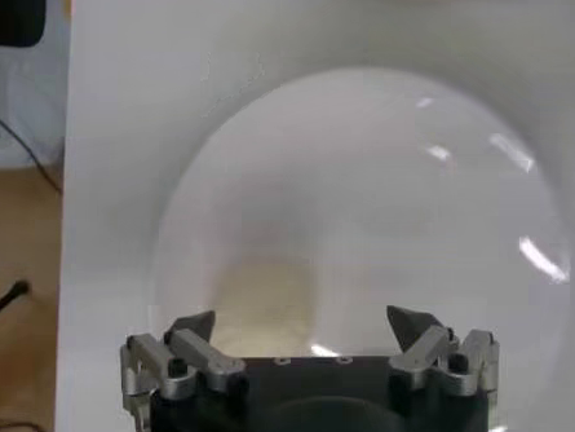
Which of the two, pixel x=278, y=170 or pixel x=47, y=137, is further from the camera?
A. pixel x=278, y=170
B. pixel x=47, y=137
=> B. pixel x=47, y=137
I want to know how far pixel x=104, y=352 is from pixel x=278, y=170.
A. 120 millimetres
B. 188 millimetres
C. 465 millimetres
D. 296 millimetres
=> B. 188 millimetres
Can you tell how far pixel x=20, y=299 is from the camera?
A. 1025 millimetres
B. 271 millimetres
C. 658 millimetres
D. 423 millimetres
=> A. 1025 millimetres
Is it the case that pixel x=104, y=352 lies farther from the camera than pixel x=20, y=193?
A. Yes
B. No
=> B. No
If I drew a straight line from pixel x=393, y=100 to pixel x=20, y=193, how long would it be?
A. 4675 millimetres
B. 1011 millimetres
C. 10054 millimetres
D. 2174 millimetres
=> B. 1011 millimetres
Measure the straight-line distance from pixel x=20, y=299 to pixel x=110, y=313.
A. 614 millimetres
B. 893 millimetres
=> B. 893 millimetres
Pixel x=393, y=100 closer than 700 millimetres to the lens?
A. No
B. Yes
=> B. Yes
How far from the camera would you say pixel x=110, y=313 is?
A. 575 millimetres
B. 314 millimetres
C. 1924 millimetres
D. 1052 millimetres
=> B. 314 millimetres
